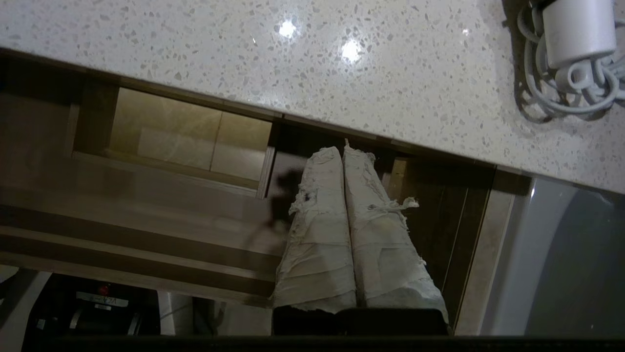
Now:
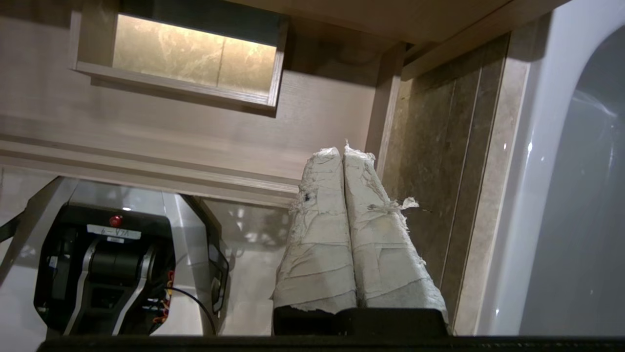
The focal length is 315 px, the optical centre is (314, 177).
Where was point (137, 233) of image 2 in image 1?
[125, 302]
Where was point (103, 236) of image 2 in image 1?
[91, 303]
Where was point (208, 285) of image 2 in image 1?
out of view
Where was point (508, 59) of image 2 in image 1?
[492, 192]
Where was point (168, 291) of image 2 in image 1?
out of view
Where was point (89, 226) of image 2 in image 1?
[78, 293]
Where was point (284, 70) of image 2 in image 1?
[277, 156]
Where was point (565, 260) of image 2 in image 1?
out of view
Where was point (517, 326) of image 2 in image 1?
out of view
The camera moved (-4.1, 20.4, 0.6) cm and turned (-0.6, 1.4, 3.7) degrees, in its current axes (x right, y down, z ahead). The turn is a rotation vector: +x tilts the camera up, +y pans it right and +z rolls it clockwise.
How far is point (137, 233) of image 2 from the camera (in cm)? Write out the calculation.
In image 1: (125, 302)
Lens distortion: small
Corrected for the turn = (125, 302) rotated by (0.6, -1.4, -3.7) degrees = (124, 312)
Disparity in y = 312 - 233 = 79 px
Pixels from centre = 312 - 177 = 135 px
Depth = (focal length * move down - pixels from centre * move ahead) / disparity = (315 * 20.4 - 135 * 0.6) / 79 = (6426 - 81) / 79 = 6345 / 79 = 80.3 cm
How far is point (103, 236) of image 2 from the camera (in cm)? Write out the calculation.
In image 1: (91, 303)
Lens distortion: small
Corrected for the turn = (91, 303) rotated by (0.6, -1.4, -3.7) degrees = (89, 316)
Disparity in y = 316 - 236 = 80 px
Pixels from centre = 316 - 177 = 139 px
Depth = (focal length * move down - pixels from centre * move ahead) / disparity = (315 * 20.4 - 139 * 0.6) / 80 = (6426 - 83.4) / 80 = 6342.6 / 80 = 79.3 cm
